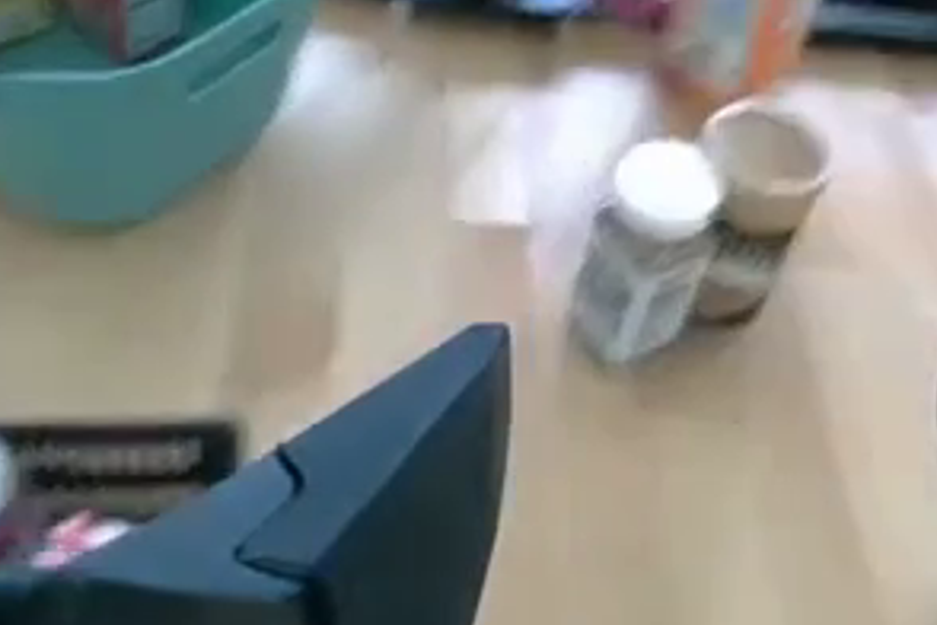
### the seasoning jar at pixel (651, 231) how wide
5.3 cm

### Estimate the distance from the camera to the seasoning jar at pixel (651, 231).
43.1 cm

